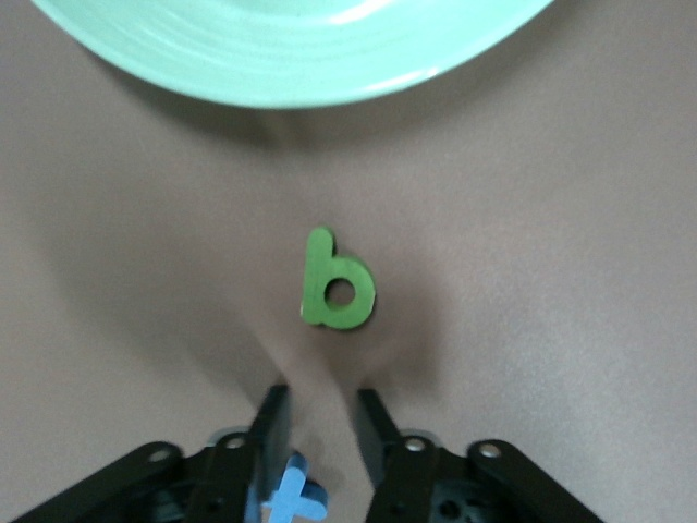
Exercise: find the lateral displacement from the fingertips to the green plate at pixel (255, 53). Answer in a sentence. Answer: The lateral move that lines the hand up with the green plate is 1.8 centimetres to the left.
What's the depth of the green plate in this frame? Answer in a sentence. Answer: From the viewpoint of this photo, the green plate is 12.5 centimetres away.
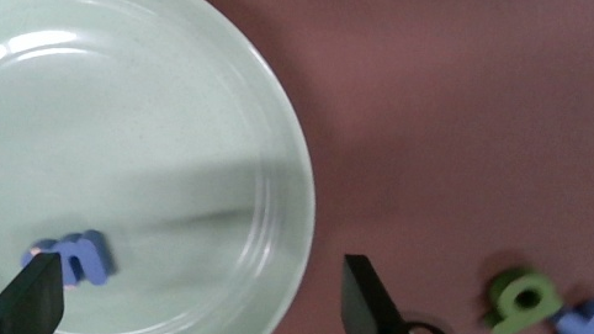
Exercise: find the lateral displacement from the fingertips to the green plate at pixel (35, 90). Answer in a sentence. Answer: The lateral move that lines the hand up with the green plate is 7.1 centimetres to the left.
What's the depth of the green plate in this frame? Answer in a sentence. Answer: From the viewpoint of this photo, the green plate is 19.7 centimetres away.
